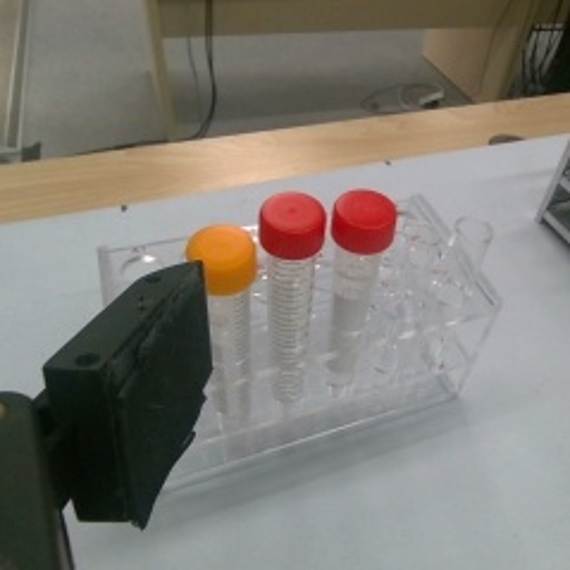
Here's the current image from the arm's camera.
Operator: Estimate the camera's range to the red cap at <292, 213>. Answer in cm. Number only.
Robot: 15.9
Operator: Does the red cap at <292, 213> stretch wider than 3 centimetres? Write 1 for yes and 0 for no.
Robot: 0
